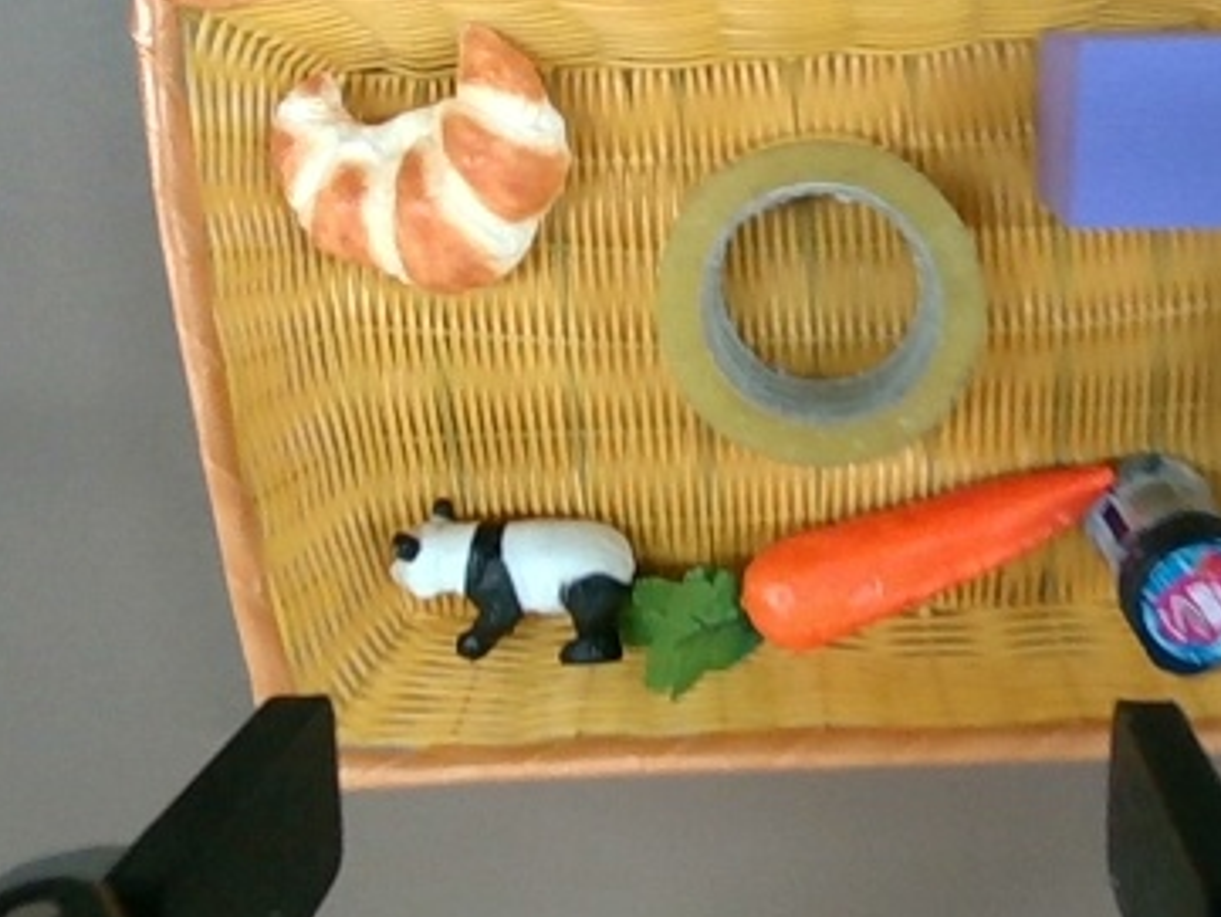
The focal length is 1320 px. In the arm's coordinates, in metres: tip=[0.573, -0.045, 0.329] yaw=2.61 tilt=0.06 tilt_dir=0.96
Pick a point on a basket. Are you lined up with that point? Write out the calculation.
Basket: pixel (356, 400)
Where the gripper would land: (782, 317)
Gap right in the picture ~ -0.160 m
Gap up in the picture ~ -0.027 m
Picture right, in the arm's axes = (cos(yaw), sin(yaw)) = (cos(2.61), sin(2.61)) = (-0.862, 0.507)
Picture up, in the arm's axes = (-sin(yaw), cos(yaw)) = (-0.507, -0.862)
Move = gap right * picture right + gap up * picture up = -0.160 * (-0.862, 0.507) + (-0.027) * (-0.507, -0.862) = (0.152, -0.058) m
New position = tip + move = (0.573, -0.045) + (0.152, -0.058) = (0.725, -0.103) m
Length of the move = sqrt(0.152**2 + (-0.058)**2) = 0.163 m
Lined up (within 0.02 m)? 0.163 >= 0.02, so no
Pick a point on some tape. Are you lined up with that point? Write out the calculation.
Tape: pixel (789, 417)
Where the gripper would land: (782, 317)
Gap right in the picture ~ 0.003 m
Gap up in the picture ~ -0.026 m
Picture right, in the arm's axes = (cos(yaw), sin(yaw)) = (cos(2.61), sin(2.61)) = (-0.862, 0.507)
Picture up, in the arm's axes = (-sin(yaw), cos(yaw)) = (-0.507, -0.862)
Move = gap right * picture right + gap up * picture up = 0.003 * (-0.862, 0.507) + (-0.026) * (-0.507, -0.862) = (0.011, 0.024) m
New position = tip + move = (0.573, -0.045) + (0.011, 0.024) = (0.584, -0.021) m
Length of the move = sqrt(0.011**2 + 0.024**2) = 0.026 m
Lined up (within 0.02 m)? 0.026 >= 0.02, so no
